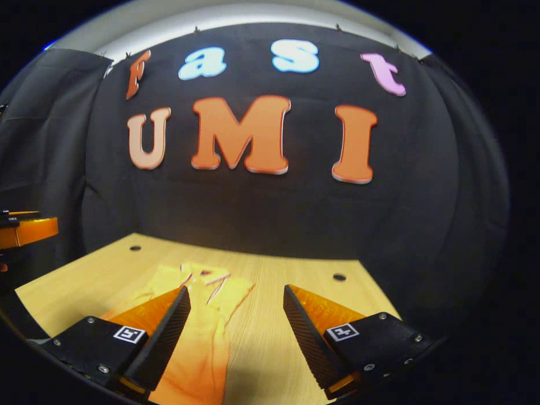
How far away does the spot at <269, 311> sit from the point where this was shot?
A. 18 centimeters
B. 4 centimeters
C. 38 centimeters
D. 8 centimeters
Answer: C
In this image, is the spot at <154, 98> over 30 centimeters away from the camera?
A. Yes
B. No
Answer: A
Tell me which of the spot at <243, 226> and the spot at <286, 95> is more distant from the lens.
A. the spot at <286, 95>
B. the spot at <243, 226>
Answer: B
Let me check the distance from the spot at <277, 100> to the spot at <221, 100>.
A. 87 centimeters
B. 20 centimeters
C. 42 centimeters
Answer: B
